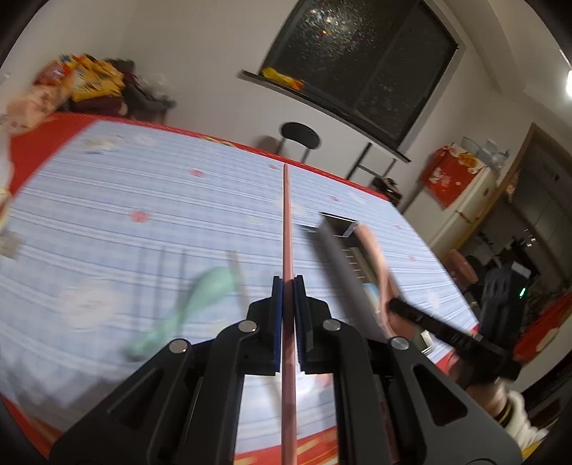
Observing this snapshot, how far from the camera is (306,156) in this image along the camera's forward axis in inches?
49.24

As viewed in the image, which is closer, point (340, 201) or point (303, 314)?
point (303, 314)

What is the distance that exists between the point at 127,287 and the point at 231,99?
121.0cm

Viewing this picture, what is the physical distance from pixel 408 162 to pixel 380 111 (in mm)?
541

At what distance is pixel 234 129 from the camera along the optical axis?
1199 millimetres

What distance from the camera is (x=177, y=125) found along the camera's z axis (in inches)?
41.62

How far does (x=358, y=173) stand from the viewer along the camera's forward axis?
5.536 feet

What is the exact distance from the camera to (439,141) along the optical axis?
5.352 ft

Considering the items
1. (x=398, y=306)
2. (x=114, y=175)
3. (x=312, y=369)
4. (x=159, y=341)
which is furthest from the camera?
(x=114, y=175)

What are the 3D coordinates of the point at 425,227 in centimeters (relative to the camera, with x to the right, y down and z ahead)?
(127.9, -1.7, 173.4)

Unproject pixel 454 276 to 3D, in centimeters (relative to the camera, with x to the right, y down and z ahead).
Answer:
(91.6, 25.7, 92.2)

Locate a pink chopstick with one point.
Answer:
(287, 222)

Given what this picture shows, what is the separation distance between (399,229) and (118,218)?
28.63 inches

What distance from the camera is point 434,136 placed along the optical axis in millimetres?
1590

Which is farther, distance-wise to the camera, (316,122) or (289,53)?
(316,122)

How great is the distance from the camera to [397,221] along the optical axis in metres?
0.70

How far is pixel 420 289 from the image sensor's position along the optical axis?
1.390 ft

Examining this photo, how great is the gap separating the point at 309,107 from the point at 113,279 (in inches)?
54.11
